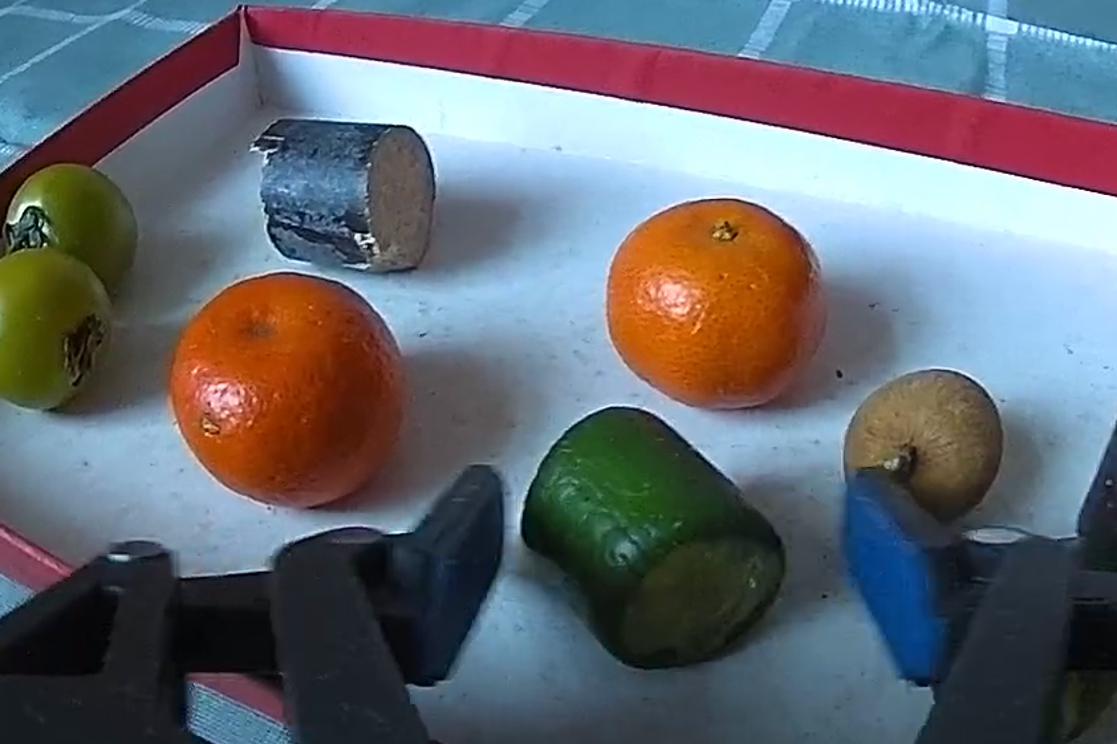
Operator: For my lab report, what is the width of the green cucumber chunk at (674, 568)? Measure in m. Format: JSON
Robot: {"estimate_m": 0.029}
Operator: What is the distance between the camera and the green cucumber chunk at (674, 568)? Measure in m. Format: JSON
Robot: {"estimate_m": 0.140}
